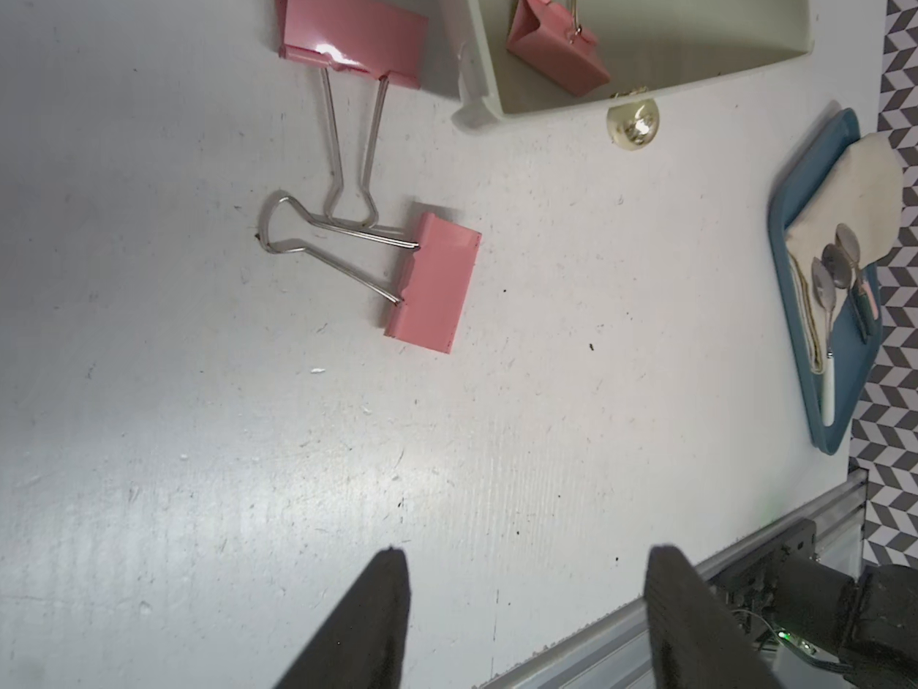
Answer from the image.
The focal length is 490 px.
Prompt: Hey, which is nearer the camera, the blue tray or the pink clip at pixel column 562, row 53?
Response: pink clip

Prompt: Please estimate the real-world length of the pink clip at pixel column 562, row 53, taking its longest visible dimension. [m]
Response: 0.051

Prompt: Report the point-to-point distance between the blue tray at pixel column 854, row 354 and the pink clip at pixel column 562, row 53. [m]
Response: 0.554

